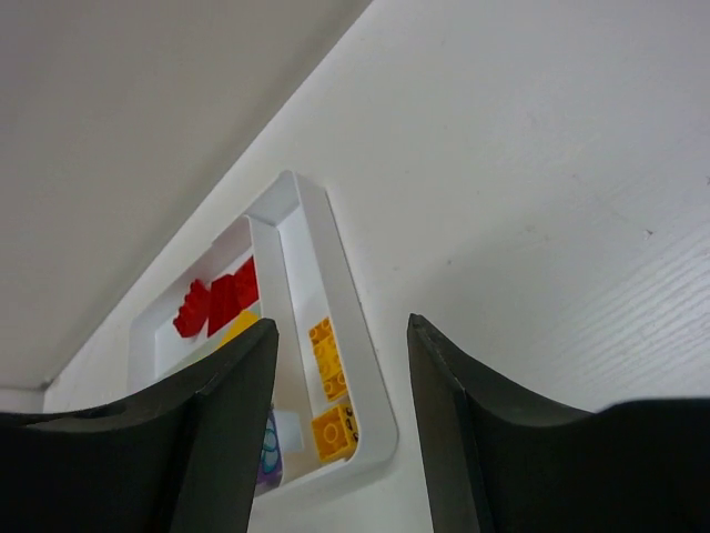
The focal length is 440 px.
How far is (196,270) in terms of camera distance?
0.502 m

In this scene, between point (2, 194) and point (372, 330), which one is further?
point (2, 194)

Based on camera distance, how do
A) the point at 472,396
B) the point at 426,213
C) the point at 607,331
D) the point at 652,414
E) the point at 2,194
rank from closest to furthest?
the point at 652,414 < the point at 472,396 < the point at 607,331 < the point at 426,213 < the point at 2,194

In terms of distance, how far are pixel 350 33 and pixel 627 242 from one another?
0.383m

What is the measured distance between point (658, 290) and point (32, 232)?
684 mm

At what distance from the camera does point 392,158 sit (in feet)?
1.277

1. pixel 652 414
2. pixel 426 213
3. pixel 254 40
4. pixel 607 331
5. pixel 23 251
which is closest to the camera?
pixel 652 414

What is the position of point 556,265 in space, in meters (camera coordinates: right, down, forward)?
(0.123, -0.002, 0.270)

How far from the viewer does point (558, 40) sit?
315 mm

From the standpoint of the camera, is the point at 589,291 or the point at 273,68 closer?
the point at 589,291

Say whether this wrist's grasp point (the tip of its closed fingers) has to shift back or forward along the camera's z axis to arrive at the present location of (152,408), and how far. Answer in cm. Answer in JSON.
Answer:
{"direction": "back", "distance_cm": 7.3}

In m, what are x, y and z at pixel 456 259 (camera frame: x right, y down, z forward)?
(0.072, -0.007, 0.317)

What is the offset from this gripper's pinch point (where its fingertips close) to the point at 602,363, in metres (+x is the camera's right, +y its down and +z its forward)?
(0.141, 0.033, 0.090)

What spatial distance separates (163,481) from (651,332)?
247 mm

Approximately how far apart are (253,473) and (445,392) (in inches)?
2.41

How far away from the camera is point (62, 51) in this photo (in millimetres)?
429

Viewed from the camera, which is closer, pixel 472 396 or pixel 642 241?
pixel 472 396

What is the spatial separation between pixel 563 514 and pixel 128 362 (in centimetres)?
59.1

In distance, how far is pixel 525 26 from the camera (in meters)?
0.338

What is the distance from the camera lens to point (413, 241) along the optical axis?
13.67 inches

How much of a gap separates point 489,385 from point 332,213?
1.126 feet

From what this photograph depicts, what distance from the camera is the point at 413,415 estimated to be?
0.305 meters

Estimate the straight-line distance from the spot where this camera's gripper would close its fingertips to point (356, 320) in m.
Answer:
0.196

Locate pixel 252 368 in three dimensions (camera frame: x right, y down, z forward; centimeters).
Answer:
(-2.7, 2.5, 11.2)

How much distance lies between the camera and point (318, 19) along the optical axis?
0.486 metres

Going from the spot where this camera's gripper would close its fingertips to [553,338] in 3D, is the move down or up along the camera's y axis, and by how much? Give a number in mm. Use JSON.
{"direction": "down", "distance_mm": 22}

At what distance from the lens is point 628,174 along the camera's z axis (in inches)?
10.17
